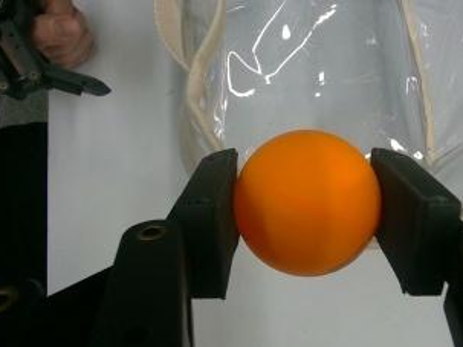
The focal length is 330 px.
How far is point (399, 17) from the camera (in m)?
0.362
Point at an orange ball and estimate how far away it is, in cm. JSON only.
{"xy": [306, 193], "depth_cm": 8.8}
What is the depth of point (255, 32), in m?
0.363
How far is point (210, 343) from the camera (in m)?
0.318
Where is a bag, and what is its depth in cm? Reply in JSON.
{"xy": [448, 81], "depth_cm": 35.0}
